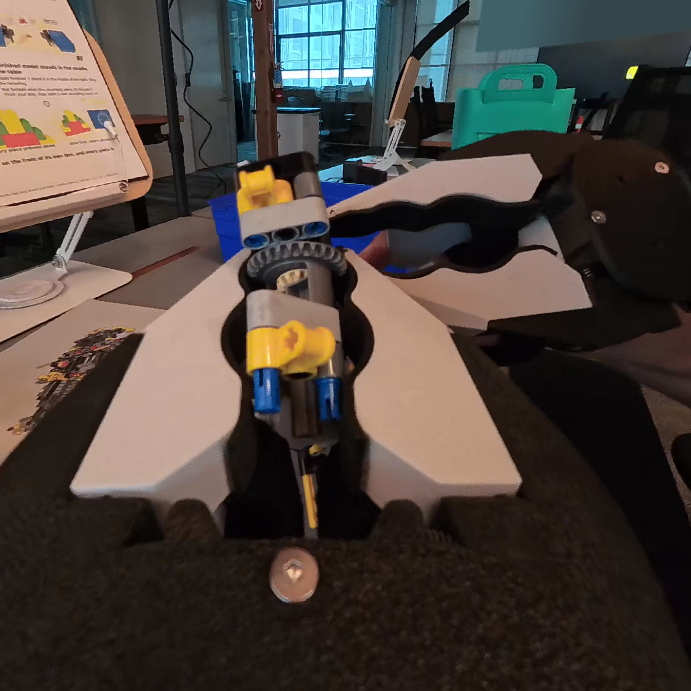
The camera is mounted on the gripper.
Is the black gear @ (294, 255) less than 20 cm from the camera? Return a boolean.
true
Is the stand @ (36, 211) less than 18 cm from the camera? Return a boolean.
false
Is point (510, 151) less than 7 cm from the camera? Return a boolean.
false
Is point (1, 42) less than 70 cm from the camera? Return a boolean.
true
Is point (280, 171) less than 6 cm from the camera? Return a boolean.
false
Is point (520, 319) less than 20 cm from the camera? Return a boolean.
true
